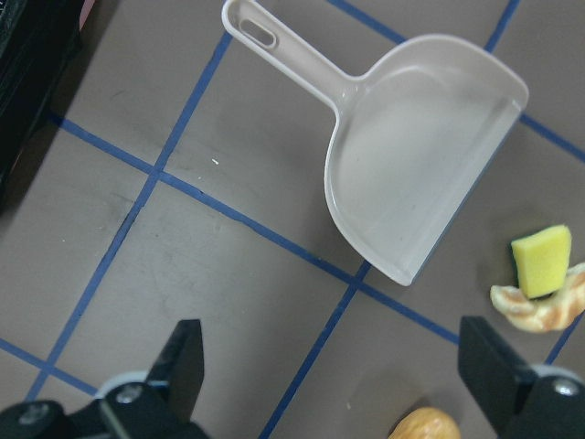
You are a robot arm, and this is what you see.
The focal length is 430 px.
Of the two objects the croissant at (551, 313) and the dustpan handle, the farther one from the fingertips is the croissant.
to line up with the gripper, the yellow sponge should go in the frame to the left.
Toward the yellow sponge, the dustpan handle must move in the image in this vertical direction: down.
